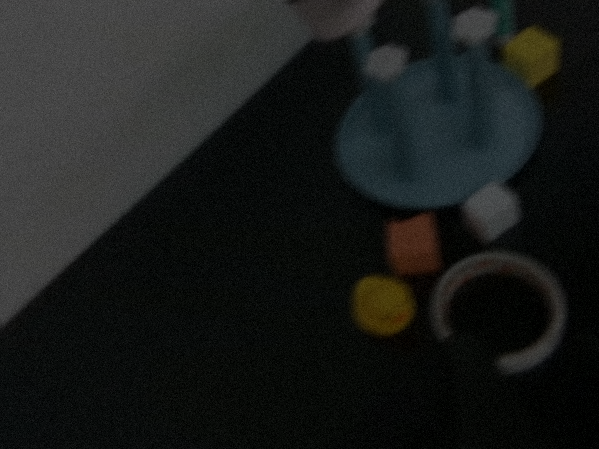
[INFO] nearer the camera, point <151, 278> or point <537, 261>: Point <537, 261>
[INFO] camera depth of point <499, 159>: 53.9 cm
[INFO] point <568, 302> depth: 44.2 cm
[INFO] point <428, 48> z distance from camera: 66.1 cm
